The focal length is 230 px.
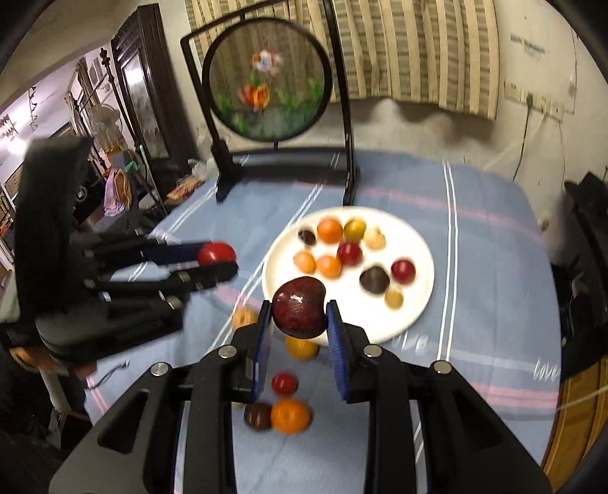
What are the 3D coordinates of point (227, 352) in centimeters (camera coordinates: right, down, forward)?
(-2.6, 3.8, 7.5)

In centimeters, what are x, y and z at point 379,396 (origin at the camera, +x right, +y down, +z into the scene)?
(2.2, 4.2, 5.4)

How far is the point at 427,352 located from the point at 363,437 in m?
0.133

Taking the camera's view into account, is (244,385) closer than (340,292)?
Yes

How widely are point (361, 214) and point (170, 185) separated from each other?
1.736 m

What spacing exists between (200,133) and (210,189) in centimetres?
111.8

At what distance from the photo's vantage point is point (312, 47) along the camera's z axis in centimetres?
30.3

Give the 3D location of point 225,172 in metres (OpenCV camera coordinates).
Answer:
(-0.206, -0.206, 0.589)

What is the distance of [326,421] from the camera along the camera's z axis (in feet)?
0.716

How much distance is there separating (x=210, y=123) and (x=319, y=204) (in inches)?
13.63

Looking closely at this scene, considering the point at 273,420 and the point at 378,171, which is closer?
the point at 273,420

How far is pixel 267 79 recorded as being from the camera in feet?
1.247

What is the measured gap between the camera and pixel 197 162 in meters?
1.333

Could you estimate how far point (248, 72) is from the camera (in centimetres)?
37.5

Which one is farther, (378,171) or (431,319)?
(378,171)

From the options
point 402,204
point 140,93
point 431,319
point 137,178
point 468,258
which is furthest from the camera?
point 137,178

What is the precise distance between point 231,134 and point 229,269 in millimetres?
1455

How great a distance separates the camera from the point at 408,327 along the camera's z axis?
276 millimetres

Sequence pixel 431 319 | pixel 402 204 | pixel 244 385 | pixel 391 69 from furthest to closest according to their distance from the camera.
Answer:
1. pixel 391 69
2. pixel 402 204
3. pixel 431 319
4. pixel 244 385

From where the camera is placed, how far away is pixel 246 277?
1.290 feet

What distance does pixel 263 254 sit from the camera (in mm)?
423

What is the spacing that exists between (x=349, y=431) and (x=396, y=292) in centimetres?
18.9

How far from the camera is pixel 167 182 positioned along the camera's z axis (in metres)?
1.623
